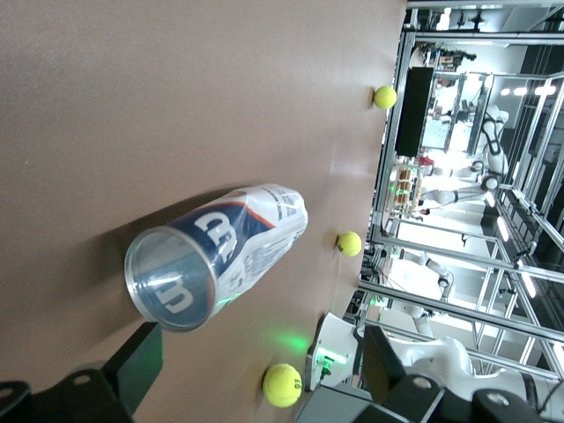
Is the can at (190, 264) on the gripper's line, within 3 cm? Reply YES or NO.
NO
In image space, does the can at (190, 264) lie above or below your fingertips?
The can at (190, 264) appears above the fingertips in the frame.
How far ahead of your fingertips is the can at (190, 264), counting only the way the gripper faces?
It's 7.9 cm.
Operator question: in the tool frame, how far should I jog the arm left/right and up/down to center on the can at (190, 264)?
Move the gripper 5.6 cm left and 2.0 cm up.
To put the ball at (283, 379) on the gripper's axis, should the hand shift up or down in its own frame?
Move the gripper down.
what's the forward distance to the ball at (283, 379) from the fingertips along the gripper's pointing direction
About 37.5 cm along the axis.
